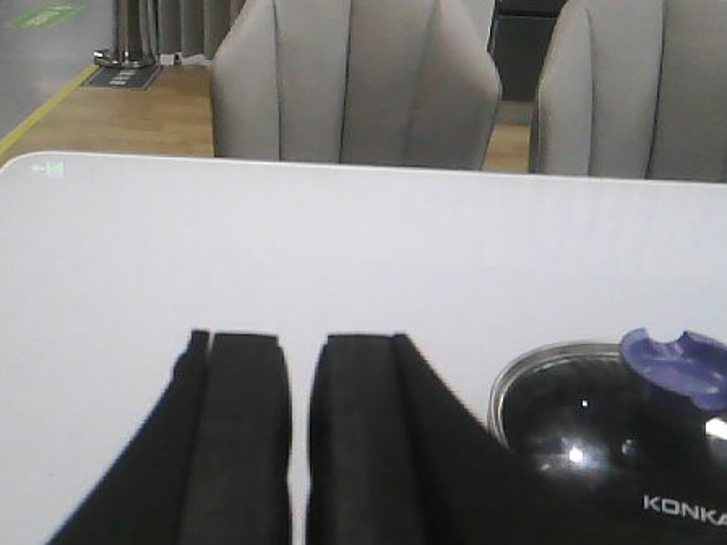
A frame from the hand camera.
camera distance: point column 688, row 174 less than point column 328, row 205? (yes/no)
No
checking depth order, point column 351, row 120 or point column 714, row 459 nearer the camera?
The nearer one is point column 714, row 459.
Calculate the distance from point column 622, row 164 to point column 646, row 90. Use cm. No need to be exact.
It's about 13 cm.
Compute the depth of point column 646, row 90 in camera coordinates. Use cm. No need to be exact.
138 cm, roughly.
